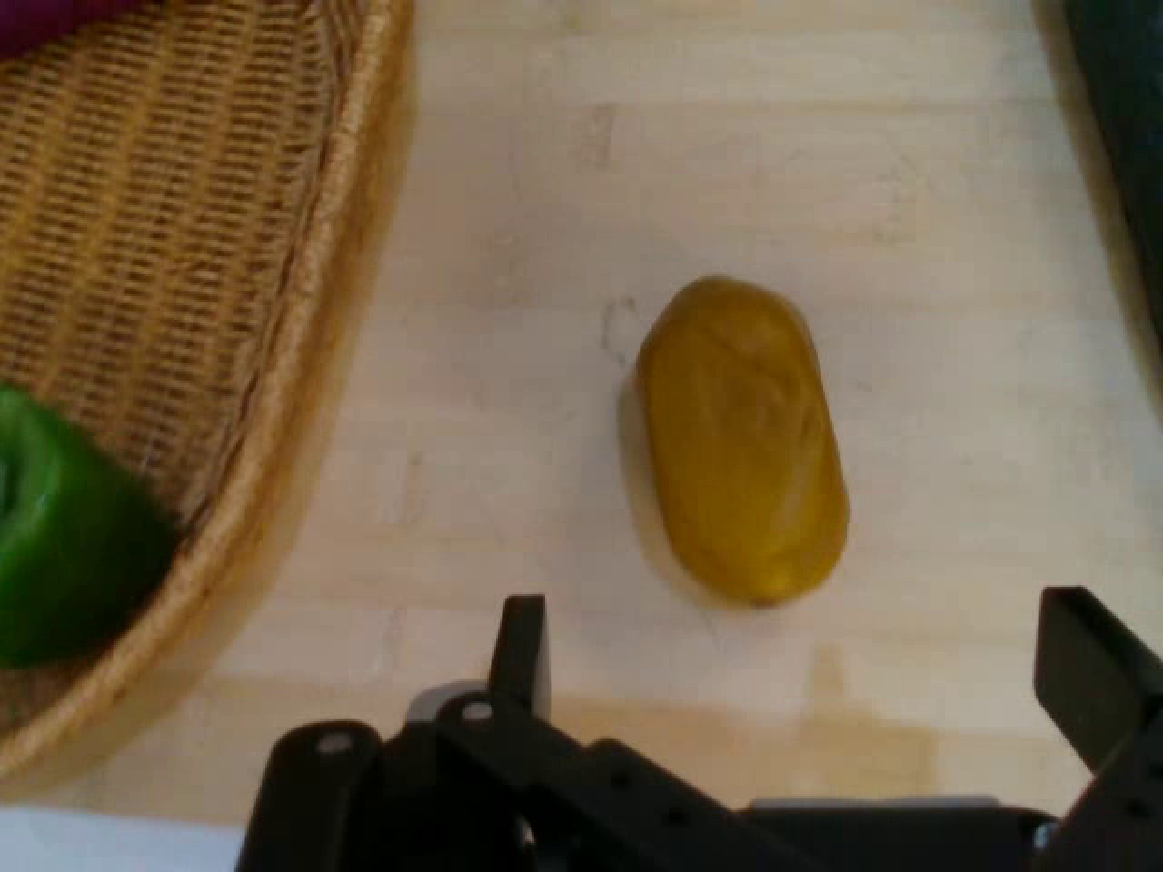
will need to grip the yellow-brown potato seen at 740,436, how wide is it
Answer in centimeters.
Close to 4.9 centimeters.

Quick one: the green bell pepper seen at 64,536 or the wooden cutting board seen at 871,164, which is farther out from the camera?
The wooden cutting board is further away.

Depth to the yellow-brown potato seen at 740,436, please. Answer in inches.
Maybe 11.1 inches.

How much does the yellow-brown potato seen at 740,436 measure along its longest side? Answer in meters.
About 0.091 meters, I think.

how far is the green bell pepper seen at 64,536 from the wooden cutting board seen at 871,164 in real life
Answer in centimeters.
About 25.9 centimeters, straight-line.

